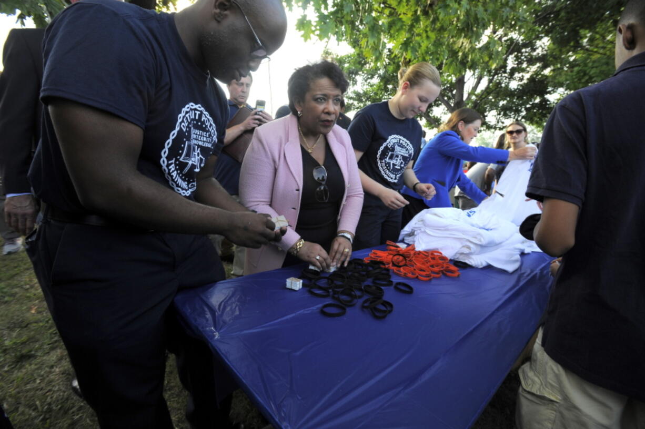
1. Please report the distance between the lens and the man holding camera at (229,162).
Depth: 232.9 cm.
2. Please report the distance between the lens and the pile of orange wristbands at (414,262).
Depth: 153.1 cm.
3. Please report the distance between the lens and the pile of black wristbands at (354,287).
Depth: 124.7 cm.
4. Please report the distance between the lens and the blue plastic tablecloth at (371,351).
Depth: 94.9 cm.
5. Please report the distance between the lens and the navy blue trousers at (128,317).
Depth: 94.6 cm.
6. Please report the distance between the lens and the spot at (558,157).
Depth: 90.1 cm.
